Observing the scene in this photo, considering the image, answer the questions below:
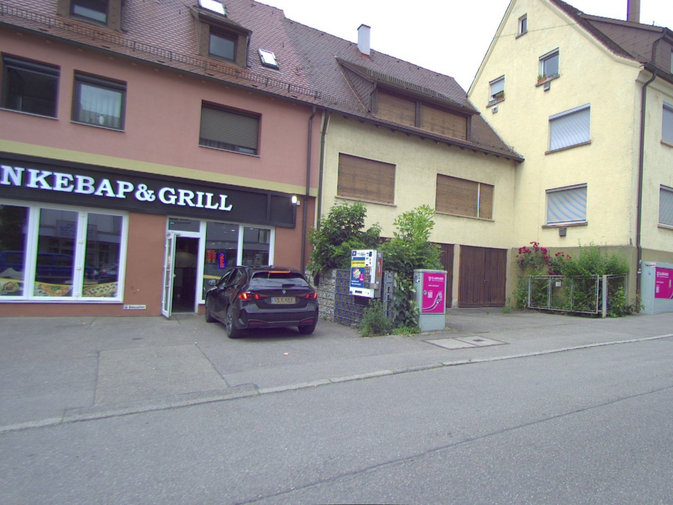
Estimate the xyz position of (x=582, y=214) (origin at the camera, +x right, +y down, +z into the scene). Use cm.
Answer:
(915, -135, 1484)

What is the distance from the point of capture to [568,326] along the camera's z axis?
33.6 feet

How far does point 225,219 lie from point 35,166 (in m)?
4.54

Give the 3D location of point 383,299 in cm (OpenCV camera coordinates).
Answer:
(106, 101, 922)

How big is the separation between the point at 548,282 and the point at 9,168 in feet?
55.8

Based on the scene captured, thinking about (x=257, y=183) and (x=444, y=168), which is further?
(x=444, y=168)

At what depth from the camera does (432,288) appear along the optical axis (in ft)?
30.8

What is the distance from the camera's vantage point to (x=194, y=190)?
12.0m

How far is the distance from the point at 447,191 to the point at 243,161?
810cm

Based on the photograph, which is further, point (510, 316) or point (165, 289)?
point (510, 316)

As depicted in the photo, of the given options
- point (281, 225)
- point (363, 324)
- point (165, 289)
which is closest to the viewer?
point (363, 324)

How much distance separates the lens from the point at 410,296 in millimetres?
9400

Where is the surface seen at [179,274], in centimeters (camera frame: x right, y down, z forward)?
(-628, 86, 1713)

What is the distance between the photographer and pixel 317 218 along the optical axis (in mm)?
13568

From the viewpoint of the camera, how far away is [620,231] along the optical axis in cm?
1349

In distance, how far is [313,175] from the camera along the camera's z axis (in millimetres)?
13507

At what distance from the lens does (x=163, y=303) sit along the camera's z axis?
11687 millimetres

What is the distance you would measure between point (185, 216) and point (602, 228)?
45.3 ft

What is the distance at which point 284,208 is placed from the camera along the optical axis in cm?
1318

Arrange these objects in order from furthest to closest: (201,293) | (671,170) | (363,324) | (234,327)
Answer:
(671,170)
(201,293)
(363,324)
(234,327)

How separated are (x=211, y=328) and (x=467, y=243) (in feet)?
36.4

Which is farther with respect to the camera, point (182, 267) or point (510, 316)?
point (182, 267)

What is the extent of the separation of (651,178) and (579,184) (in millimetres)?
2307
